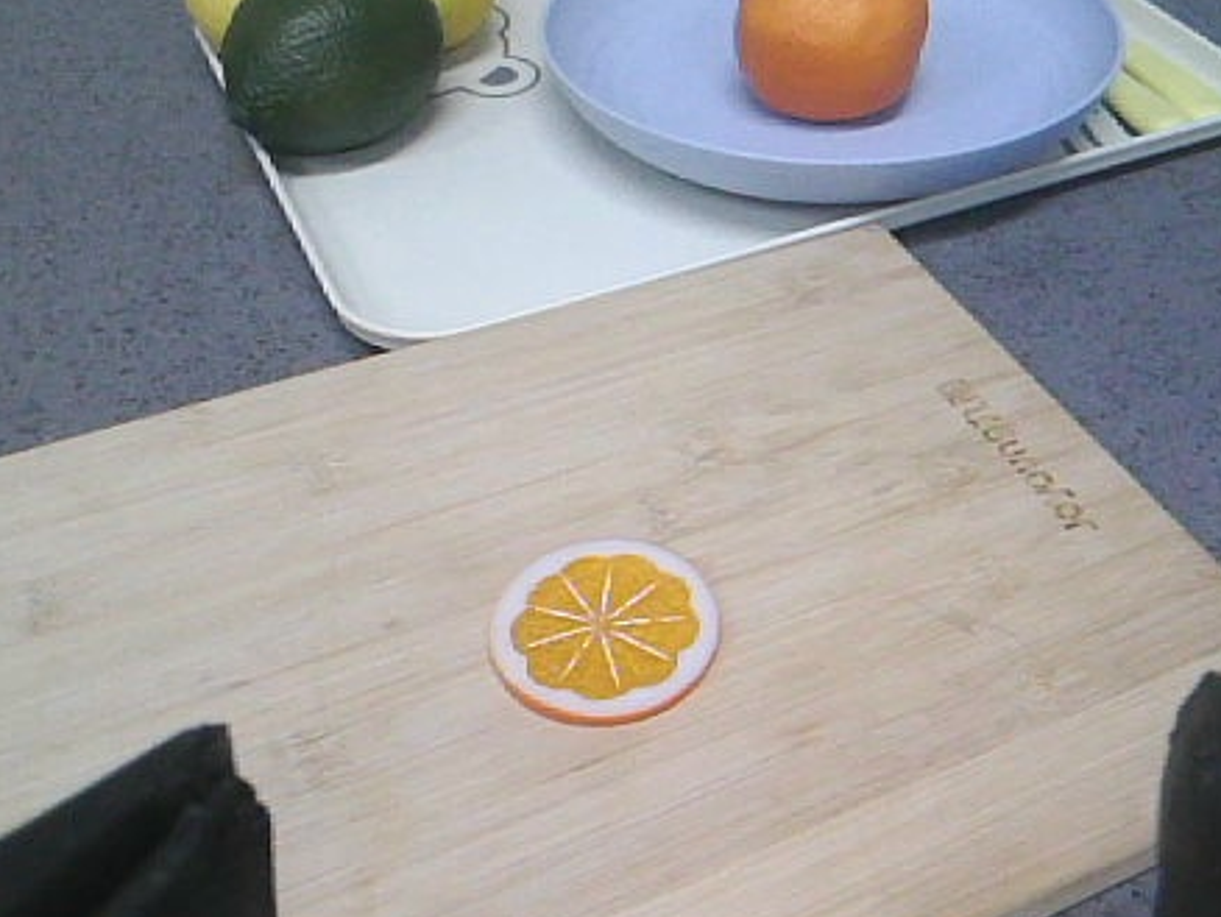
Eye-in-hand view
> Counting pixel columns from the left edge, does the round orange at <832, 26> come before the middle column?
No
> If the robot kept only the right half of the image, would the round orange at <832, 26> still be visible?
Yes
